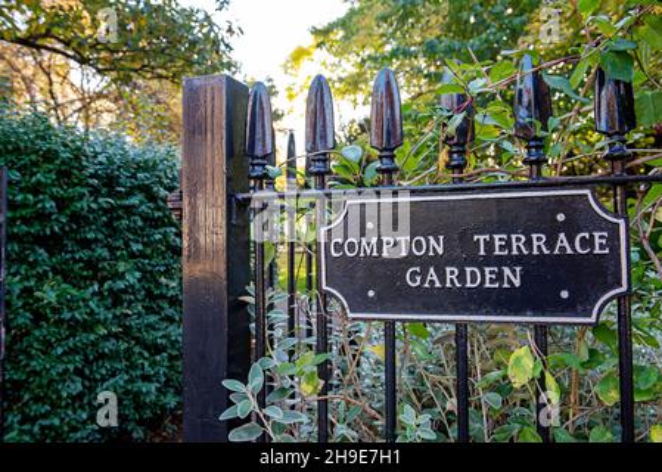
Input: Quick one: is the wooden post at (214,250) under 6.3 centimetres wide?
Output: No.
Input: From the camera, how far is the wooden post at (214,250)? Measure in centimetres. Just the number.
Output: 129.6
